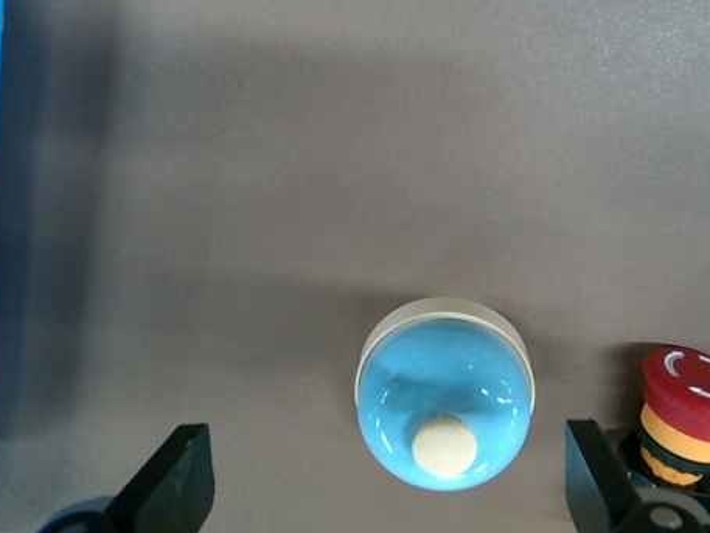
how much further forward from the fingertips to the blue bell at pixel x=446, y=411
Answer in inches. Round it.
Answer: 1 inch.
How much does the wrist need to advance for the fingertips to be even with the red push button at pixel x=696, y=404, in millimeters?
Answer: 21 millimeters.
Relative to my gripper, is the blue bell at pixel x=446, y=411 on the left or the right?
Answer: Right.
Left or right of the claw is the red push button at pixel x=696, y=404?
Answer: Right.
